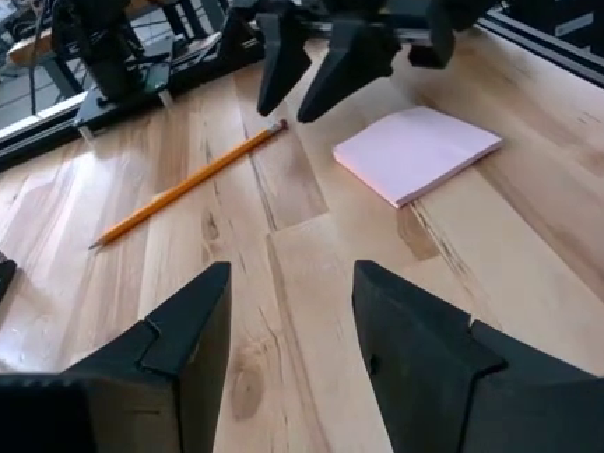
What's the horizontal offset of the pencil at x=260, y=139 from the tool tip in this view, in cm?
left 1.0

